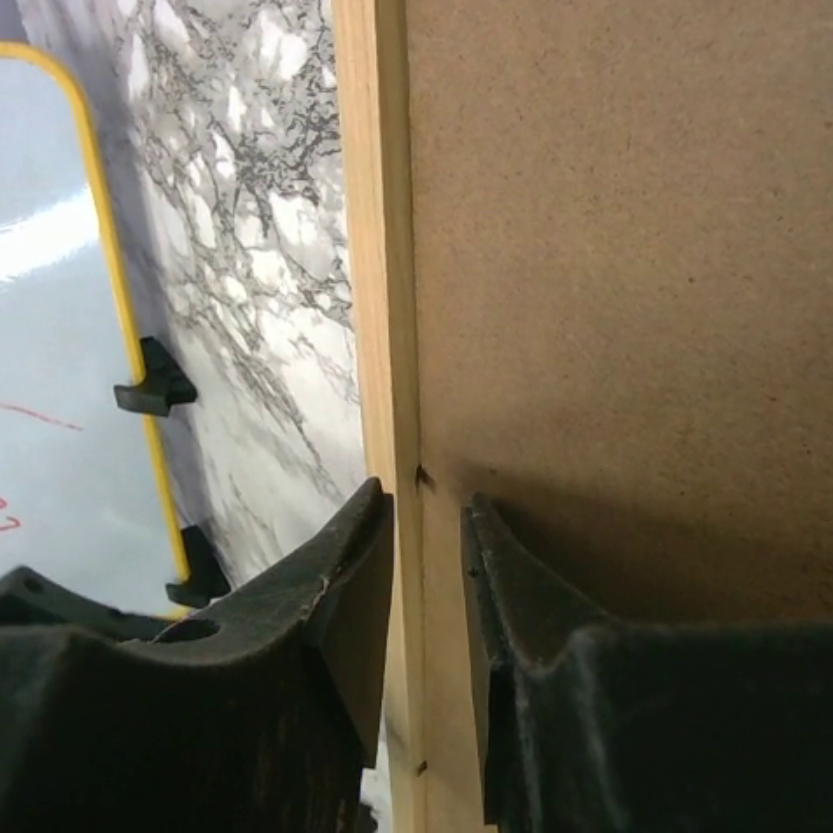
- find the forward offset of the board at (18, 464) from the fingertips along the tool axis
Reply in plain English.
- Something like 0.156 metres.
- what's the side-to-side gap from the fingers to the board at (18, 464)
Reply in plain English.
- Roughly 0.248 metres left.
